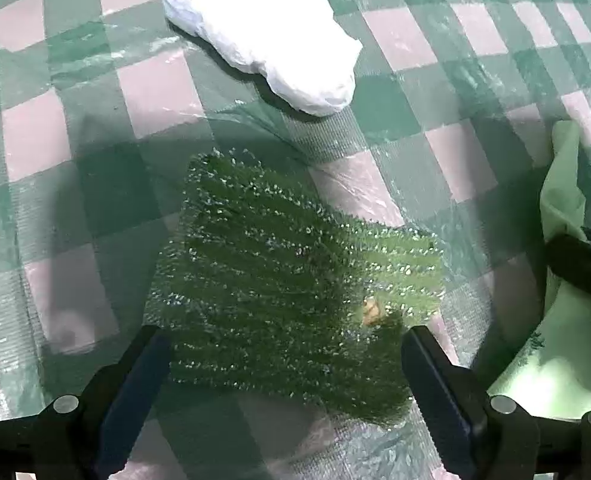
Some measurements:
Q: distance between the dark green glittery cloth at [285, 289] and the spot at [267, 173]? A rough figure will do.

4 centimetres

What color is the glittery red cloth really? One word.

Green

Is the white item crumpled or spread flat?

It is crumpled into a bunched-up shape.

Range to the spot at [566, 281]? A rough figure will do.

13 centimetres from the camera.

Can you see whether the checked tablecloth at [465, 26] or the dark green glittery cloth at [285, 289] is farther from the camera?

I think the checked tablecloth.

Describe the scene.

A dark green piece of fabric with shiny, sparkly rows lies on a green and white checked covering. A bunched white item sits above it, and a light green cloth is at the right edge. Two dark gripper fingers reach in from the bottom corners.

